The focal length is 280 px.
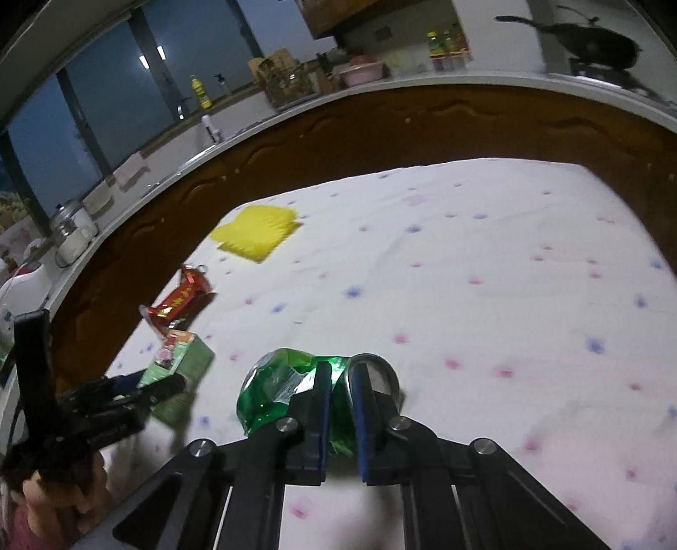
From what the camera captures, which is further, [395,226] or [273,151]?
[273,151]

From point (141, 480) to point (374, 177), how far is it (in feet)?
1.635

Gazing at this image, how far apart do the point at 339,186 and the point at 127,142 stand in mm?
1780

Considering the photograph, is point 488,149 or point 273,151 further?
point 273,151

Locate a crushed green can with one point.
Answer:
(287, 390)

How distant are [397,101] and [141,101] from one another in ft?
5.295

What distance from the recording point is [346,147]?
1348mm

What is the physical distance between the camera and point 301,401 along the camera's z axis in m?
0.090

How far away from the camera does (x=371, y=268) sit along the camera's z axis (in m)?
0.264

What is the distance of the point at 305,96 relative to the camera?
1.472 meters

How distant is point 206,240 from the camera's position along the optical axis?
48.4 centimetres

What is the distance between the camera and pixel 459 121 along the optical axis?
0.802 m

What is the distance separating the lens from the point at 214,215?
3.956 feet

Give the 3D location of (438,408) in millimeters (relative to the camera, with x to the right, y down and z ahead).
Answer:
(60, 79, 146)

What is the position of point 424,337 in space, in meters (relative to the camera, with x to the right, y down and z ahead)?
(0.061, 0.043, 0.189)

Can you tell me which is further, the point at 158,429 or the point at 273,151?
the point at 273,151

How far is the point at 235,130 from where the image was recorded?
1.470 meters

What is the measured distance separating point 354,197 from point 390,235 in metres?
0.128
